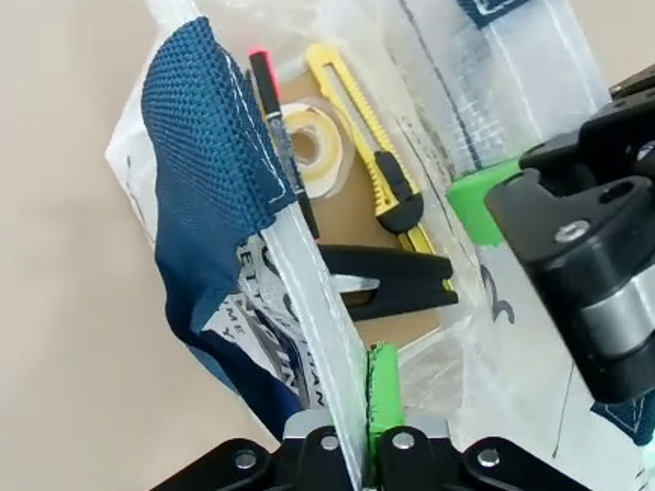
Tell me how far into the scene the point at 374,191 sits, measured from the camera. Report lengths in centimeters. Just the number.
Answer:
38.7
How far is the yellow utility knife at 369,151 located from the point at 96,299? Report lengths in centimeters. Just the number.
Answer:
21.6
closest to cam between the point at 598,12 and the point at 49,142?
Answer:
point at 49,142
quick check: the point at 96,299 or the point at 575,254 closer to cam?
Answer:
point at 575,254
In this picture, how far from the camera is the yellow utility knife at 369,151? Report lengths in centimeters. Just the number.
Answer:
38.2
